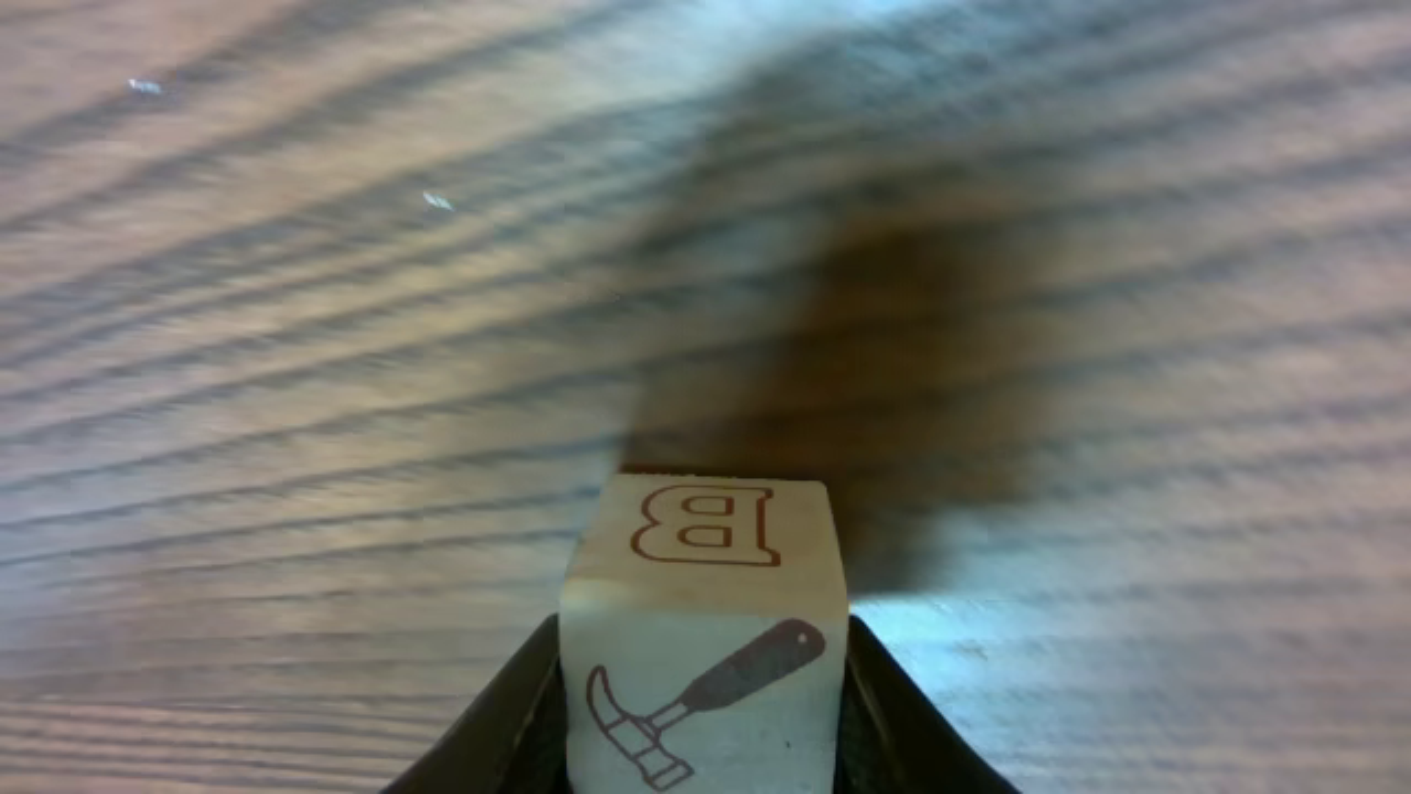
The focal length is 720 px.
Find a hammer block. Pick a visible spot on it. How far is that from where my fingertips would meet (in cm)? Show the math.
Where the fingertips would meet: at (697, 657), depth ≈ 9.5 cm
Hammer block: at (702, 607), depth ≈ 7.3 cm
Forward = object depth − fingertip depth = 7.3 − 9.5 = -2.2 cm
Right of the fingertips ≈ 0.1 cm
Down from the fingertips ≈ -1.3 cm
Distance = √(forward² + right² + down²) = √((-2.2)² + 0.1² + (-1.3)²) = 2.6 cm
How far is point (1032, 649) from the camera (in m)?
0.104
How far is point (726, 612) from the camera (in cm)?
7.2
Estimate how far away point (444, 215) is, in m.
0.098
